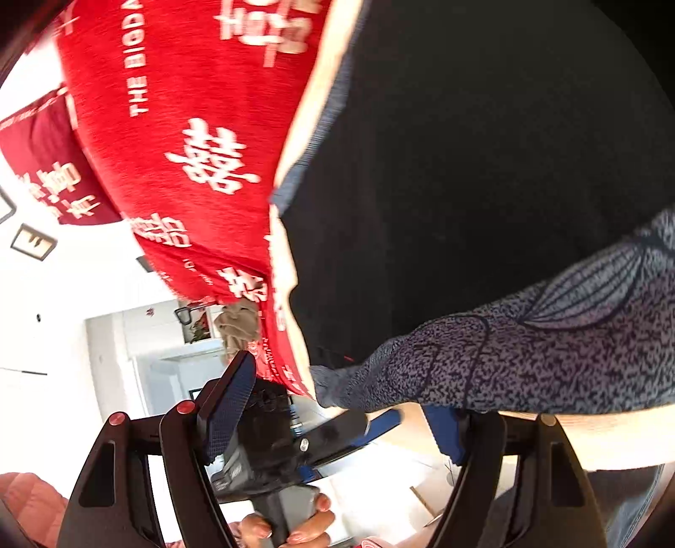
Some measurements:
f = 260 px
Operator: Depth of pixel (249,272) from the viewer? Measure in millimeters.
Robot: Pixel (249,272) sits about 946 mm away.
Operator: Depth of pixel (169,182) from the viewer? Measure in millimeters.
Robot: Pixel (169,182) sits about 476 mm away.
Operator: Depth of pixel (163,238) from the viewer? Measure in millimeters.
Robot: Pixel (163,238) sits about 724 mm away.
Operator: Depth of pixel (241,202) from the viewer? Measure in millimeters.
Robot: Pixel (241,202) sits about 555 mm away.
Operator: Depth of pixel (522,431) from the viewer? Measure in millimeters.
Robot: Pixel (522,431) sits about 69 mm away.
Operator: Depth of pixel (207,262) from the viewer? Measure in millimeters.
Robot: Pixel (207,262) sits about 878 mm away.
